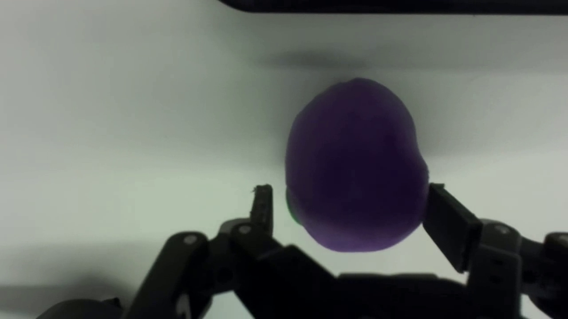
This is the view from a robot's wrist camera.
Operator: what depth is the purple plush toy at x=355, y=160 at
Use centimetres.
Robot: 12.5 centimetres.
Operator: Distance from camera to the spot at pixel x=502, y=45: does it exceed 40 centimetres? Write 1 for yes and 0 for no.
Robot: 0
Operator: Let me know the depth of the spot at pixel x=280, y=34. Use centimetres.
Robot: 17.6 centimetres.
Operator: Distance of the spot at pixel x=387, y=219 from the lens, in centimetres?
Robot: 12.8 centimetres.
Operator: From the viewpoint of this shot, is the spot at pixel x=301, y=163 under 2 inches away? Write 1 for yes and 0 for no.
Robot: 0
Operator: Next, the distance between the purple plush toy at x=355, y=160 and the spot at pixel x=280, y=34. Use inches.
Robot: 3.5 inches.
